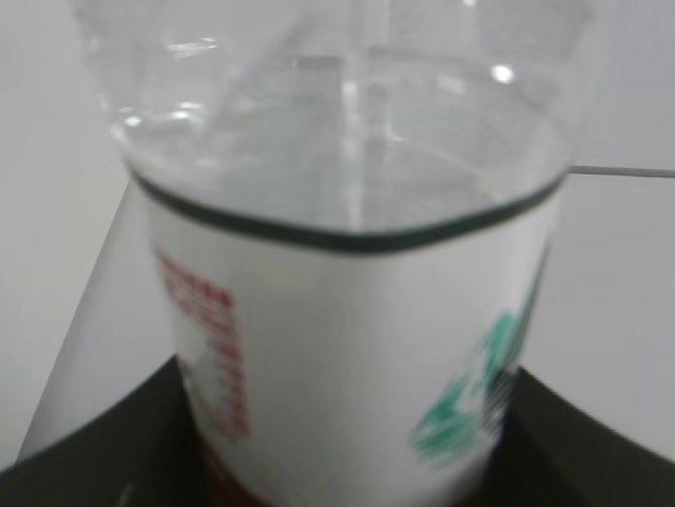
Prompt: I want to know how far the spot at column 181, row 363 is from the camera. Give it in centimetres.
Response: 9.3

Prompt: what depth is the spot at column 192, row 444 at
Give it in centimetres.
Response: 8.4

Prompt: What's the camera's distance to the spot at column 55, row 424 in centimetres?
Response: 31.4

Prompt: Tell me the distance between the spot at column 55, row 424 and the spot at column 192, row 444. Give it in centimetres.
Response: 28.5

Prompt: Depth to the spot at column 75, row 469, please. Give it in centimetres.
Response: 6.4

Prompt: How far into the scene is the spot at column 103, row 420, counting from the camera in centimetres?
Response: 7.7

Prompt: Give me the range from the camera to the spot at column 39, row 474. Give it in centimetres.
Response: 6.2

Prompt: Estimate how far from the lens the spot at column 170, row 400 is. Give it in centimetres.
Response: 8.1

